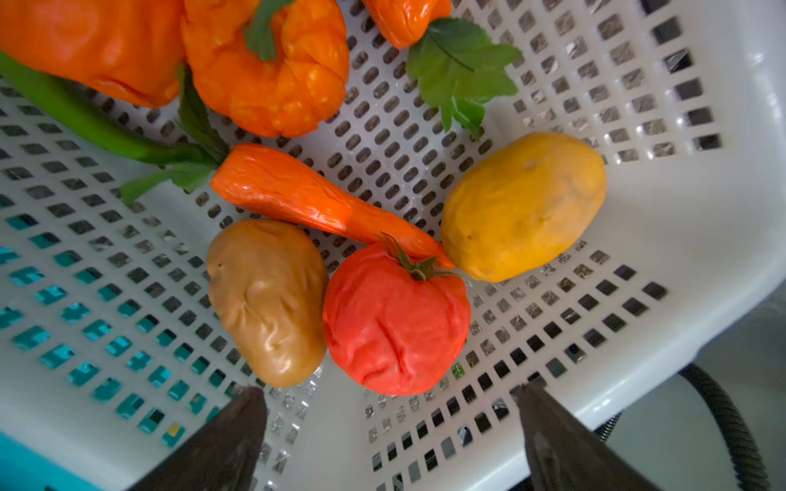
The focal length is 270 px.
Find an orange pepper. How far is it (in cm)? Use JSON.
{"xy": [285, 94], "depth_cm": 11.5}
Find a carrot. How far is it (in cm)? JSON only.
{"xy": [263, 181], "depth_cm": 14.0}
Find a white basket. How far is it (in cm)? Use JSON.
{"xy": [686, 232], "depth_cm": 11.4}
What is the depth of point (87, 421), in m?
0.103
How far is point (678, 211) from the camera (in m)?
0.117
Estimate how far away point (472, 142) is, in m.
0.177
